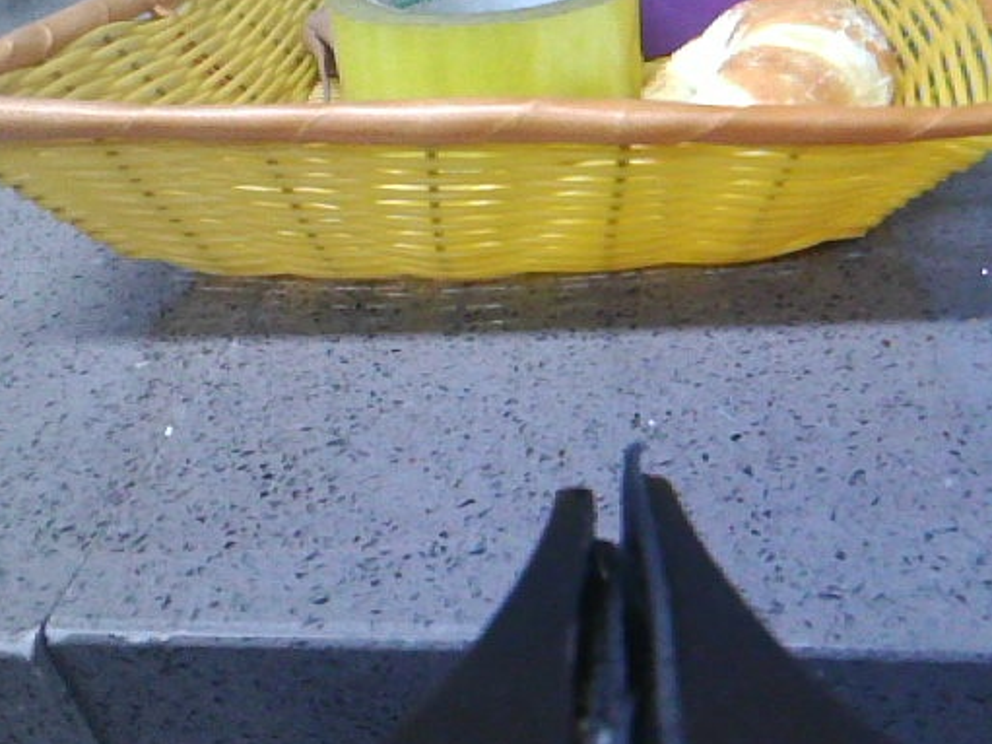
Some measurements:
Tell me how the hand must move, in its own frame, to be at the yellow basket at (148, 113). Report lengths in centimetres. A rough figure will do. Answer in a sentence.
Answer: The end effector reaches the yellow basket with its fingertips after moving 11 centimetres to the left, 3 centimetres up and 14 centimetres forward.
Tell me how the hand must move, in its own frame, to be at the bread roll. Report lengths in centimetres. A rough figure will do. Answer in a sentence.
Answer: The end effector reaches the bread roll with its fingertips after moving 6 centimetres to the right, 4 centimetres up and 20 centimetres forward.
Tell me how the hand must move, in its own frame, to be at the tape at (532, 26). Report lengths in centimetres. A rough figure will do. Answer in a sentence.
Answer: The end effector reaches the tape at (532, 26) with its fingertips after moving 2 centimetres to the left, 4 centimetres up and 21 centimetres forward.
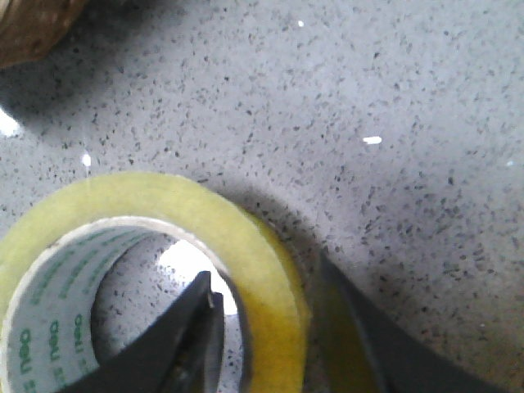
Tell me how the hand must move, in its own frame, to be at the tape at (59, 251). Report lengths in centimetres. A rough figure will do. Answer in a sentence.
Answer: The end effector reaches the tape at (59, 251) with its fingertips after moving 7 centimetres to the left, 0 centimetres up and 2 centimetres forward.
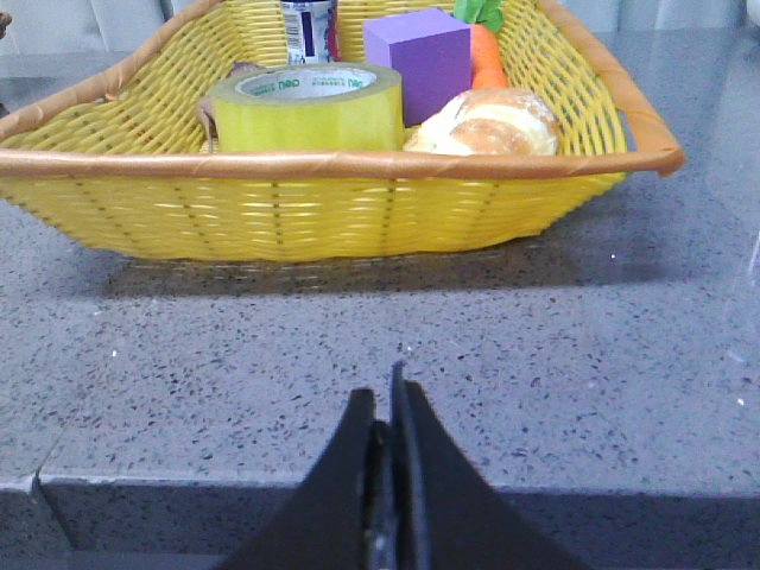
Tell me how the hand must move, in its own frame, to be at the carrot at (489, 74). Report lengths in centimetres. A rough figure will do. Answer in a sentence.
Answer: The end effector reaches the carrot at (489, 74) with its fingertips after moving 7 centimetres to the right, 6 centimetres up and 34 centimetres forward.
